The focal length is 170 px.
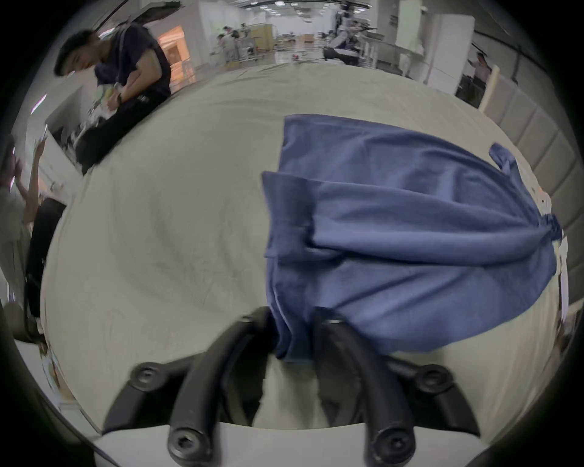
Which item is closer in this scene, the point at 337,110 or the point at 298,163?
the point at 298,163

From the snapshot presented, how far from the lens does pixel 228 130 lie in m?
0.21

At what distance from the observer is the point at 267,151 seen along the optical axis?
0.18 metres

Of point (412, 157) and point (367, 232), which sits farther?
point (412, 157)

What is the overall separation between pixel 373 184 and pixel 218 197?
147 millimetres

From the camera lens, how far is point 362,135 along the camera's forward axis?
176 mm

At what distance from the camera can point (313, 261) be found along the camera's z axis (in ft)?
0.40

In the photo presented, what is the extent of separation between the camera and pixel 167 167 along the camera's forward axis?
19.0 cm

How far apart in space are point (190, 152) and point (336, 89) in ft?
1.05

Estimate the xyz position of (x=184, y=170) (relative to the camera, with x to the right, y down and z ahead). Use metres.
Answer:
(-0.133, -0.079, 0.179)

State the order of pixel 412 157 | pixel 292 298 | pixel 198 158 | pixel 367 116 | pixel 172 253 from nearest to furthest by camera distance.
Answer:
1. pixel 292 298
2. pixel 172 253
3. pixel 412 157
4. pixel 198 158
5. pixel 367 116

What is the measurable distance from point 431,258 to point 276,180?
0.14 m

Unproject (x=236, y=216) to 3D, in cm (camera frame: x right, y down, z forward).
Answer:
(-4.7, -1.5, 14.2)

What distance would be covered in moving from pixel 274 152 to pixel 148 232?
16.3cm

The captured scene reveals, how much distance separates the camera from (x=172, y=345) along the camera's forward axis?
0.09 meters

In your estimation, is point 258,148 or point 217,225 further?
point 258,148

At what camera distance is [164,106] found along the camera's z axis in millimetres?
395

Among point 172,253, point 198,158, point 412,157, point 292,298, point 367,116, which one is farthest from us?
point 367,116

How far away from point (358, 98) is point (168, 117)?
451 millimetres

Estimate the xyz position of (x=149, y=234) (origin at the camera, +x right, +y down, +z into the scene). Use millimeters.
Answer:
(-149, 0, 141)

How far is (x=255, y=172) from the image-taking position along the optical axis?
16.4 cm

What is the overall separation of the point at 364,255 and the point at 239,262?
93 millimetres

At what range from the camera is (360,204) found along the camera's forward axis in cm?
13.1
